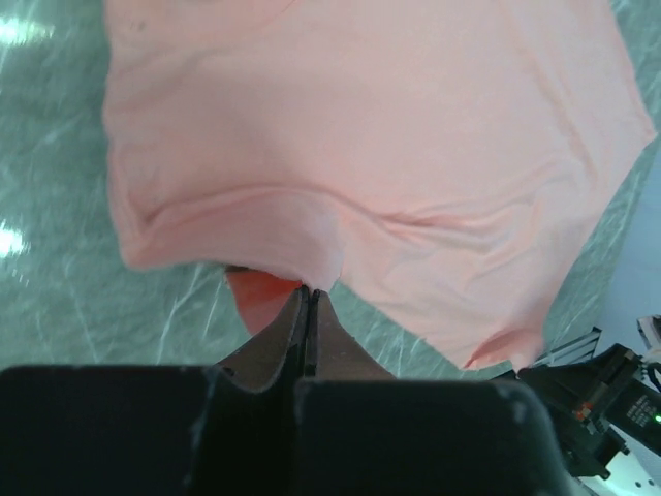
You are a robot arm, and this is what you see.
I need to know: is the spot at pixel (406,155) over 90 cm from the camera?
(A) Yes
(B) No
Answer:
B
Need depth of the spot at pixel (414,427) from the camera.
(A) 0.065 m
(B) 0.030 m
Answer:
B
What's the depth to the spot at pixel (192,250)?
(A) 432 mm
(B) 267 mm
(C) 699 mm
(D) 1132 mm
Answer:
B
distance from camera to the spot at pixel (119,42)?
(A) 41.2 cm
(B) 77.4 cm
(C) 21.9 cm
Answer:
C
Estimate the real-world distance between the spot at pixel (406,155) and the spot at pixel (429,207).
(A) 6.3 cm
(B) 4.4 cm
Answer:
A
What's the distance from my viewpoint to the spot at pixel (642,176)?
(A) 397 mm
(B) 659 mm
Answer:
B
